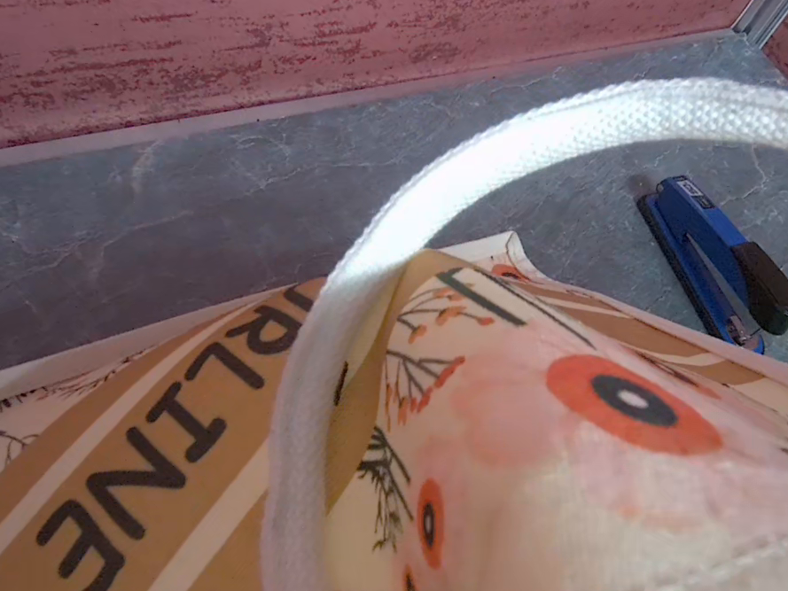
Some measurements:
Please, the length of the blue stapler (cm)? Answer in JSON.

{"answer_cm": 14.1}

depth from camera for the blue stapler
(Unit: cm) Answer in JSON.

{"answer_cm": 44.6}

